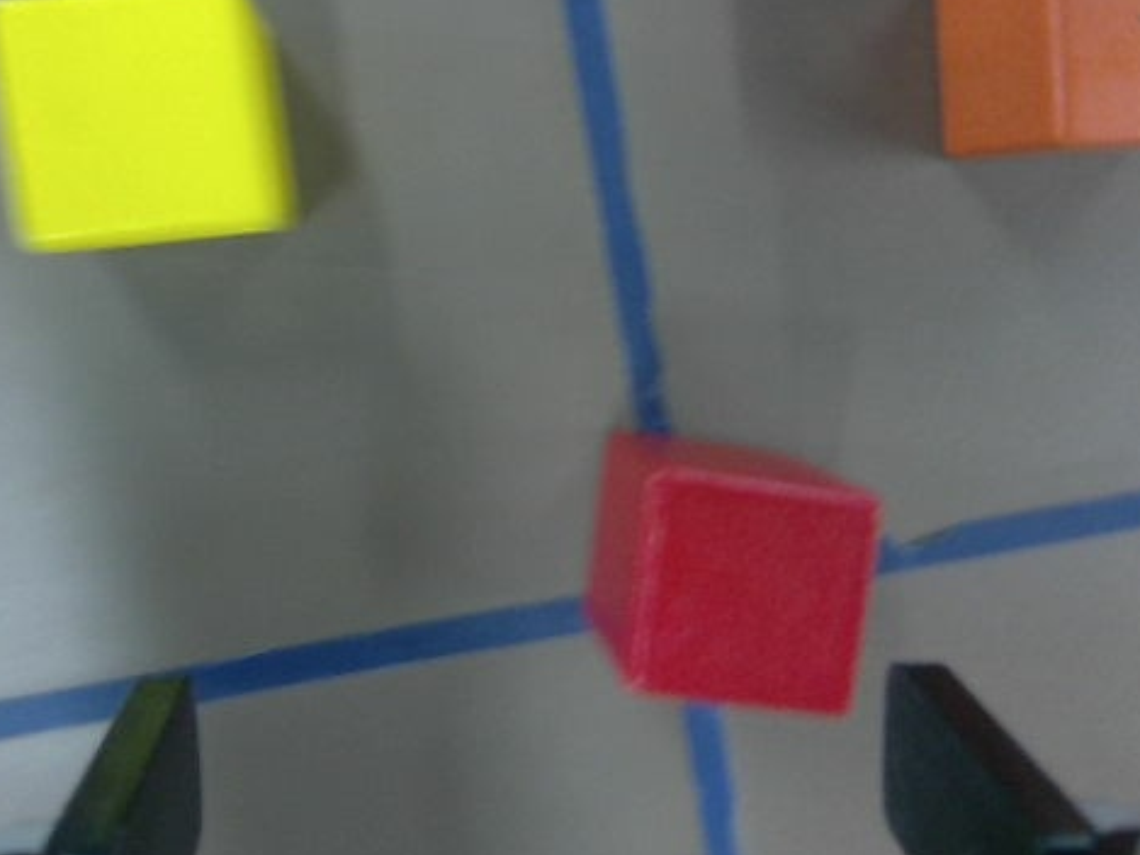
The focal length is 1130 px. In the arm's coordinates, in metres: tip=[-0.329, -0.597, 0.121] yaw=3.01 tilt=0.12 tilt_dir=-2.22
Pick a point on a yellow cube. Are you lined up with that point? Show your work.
Yellow cube: at (137, 110)
Spot straight below the gripper: (471, 521)
Offset right in the picture ≈ -0.067 m
Offset up in the picture ≈ 0.093 m
Picture right, in the arm's axes = (cos(yaw), sin(yaw)) = (cos(3.01), sin(3.01)) = (-0.991, 0.131)
Picture up, in the arm's axes = (-sin(yaw), cos(yaw)) = (-0.131, -0.991)
Move = offset right × picture right + offset up × picture up = -0.067 × (-0.991, 0.131) + 0.093 × (-0.131, -0.991) = (0.054, -0.101) m
New position = tip + move = (-0.329, -0.597) + (0.054, -0.101) = (-0.275, -0.698) m
Length of the move = √(0.054² + (-0.101)²) = 0.115 m
Lined up (within 0.02 m)? 0.115 ≥ 0.02, so no
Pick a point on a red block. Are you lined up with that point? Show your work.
Red block: at (732, 576)
Spot straight below the gripper: (471, 521)
Offset right in the picture ≈ 0.050 m
Offset up in the picture ≈ -0.003 m
Picture right, in the arm's axes = (cos(yaw), sin(yaw)) = (cos(3.01), sin(3.01)) = (-0.991, 0.131)
Picture up, in the arm's axes = (-sin(yaw), cos(yaw)) = (-0.131, -0.991)
Move = offset right × picture right + offset up × picture up = 0.050 × (-0.991, 0.131) + (-0.003) × (-0.131, -0.991) = (-0.049, 0.010) m
New position = tip + move = (-0.329, -0.597) + (-0.049, 0.010) = (-0.378, -0.587) m
Length of the move = √((-0.049)² + 0.010²) = 0.050 m
Lined up (within 0.02 m)? 0.050 ≥ 0.02, so no
